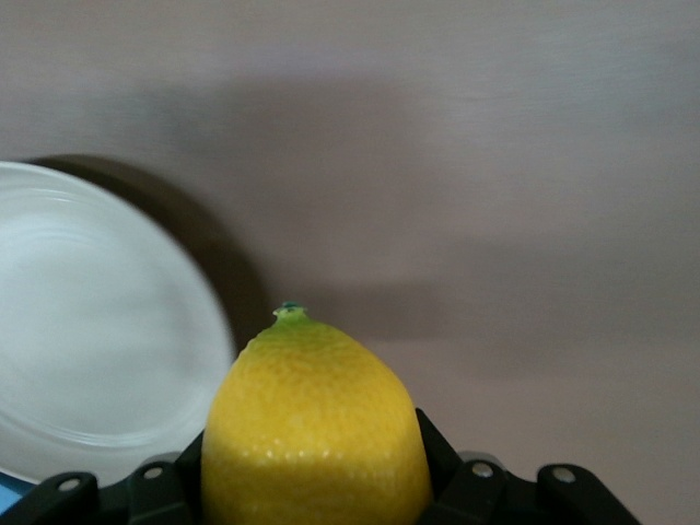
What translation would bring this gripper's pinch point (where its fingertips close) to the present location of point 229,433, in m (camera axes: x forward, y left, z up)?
(-0.062, 0.019, 0.019)

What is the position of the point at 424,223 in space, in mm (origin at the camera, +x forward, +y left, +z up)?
(203, -35, 19)

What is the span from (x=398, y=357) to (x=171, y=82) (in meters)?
0.17

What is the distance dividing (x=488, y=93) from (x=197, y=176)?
5.45 inches

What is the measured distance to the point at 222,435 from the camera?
0.338 ft

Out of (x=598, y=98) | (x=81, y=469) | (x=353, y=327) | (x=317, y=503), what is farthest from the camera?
(x=81, y=469)

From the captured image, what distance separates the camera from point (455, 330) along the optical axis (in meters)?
0.22

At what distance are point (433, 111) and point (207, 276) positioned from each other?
0.449 feet

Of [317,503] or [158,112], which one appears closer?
[317,503]

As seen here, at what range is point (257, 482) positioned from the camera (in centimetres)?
9.2

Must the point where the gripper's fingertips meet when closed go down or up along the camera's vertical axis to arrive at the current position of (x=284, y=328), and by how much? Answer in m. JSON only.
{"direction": "up", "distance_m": 0.041}

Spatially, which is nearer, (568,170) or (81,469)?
(568,170)

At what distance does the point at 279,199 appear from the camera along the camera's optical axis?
0.670 ft

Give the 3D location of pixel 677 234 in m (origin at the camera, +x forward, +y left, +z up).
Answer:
(0.194, -0.151, 0.014)

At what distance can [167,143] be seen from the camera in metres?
0.20

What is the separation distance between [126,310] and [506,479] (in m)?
0.20

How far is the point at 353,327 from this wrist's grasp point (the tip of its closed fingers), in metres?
0.07

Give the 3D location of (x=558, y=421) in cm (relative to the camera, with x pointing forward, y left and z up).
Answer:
(23.4, -11.4, -8.8)

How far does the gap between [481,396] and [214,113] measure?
200mm

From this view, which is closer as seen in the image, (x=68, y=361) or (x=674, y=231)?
(x=674, y=231)

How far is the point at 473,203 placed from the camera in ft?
0.65

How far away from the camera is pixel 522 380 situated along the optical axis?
0.744 ft

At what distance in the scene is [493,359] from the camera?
22.4cm

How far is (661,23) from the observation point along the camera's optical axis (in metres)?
0.17

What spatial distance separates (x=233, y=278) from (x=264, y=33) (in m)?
0.12

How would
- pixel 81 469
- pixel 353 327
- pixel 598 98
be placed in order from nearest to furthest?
pixel 598 98 < pixel 353 327 < pixel 81 469

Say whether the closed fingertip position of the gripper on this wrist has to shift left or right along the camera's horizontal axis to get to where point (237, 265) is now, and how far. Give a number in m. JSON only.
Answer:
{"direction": "left", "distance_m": 0.048}
